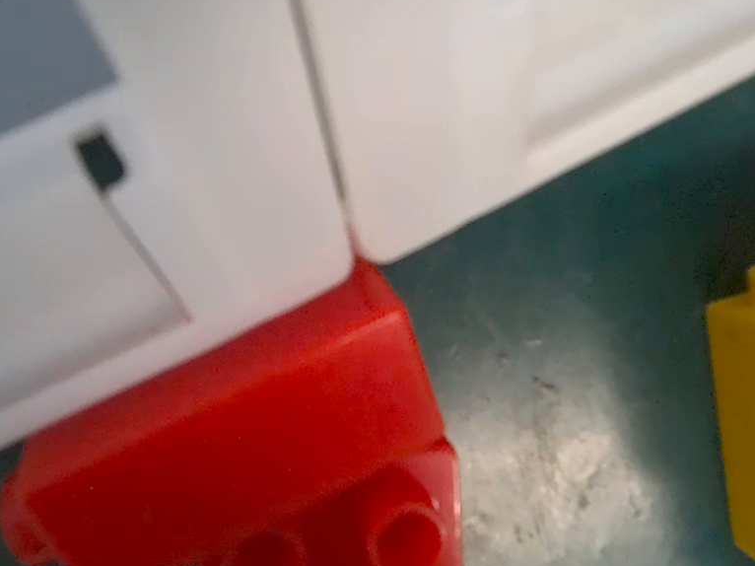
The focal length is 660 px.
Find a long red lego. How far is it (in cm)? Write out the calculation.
Pixel: (283, 415)
Edge pixels: (15, 554), (415, 344)
Size in pixels = sqrt((415 - 15)^2 + (554 - 344)^2) = 452 px
Actual size: about 4.7 cm
Distance from the camera = focal length * actual size / size in pixels = 660 * 4.7 / 452 = 6.9 cm
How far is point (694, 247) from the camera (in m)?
0.10
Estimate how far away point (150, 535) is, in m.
0.06
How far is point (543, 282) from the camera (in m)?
0.10
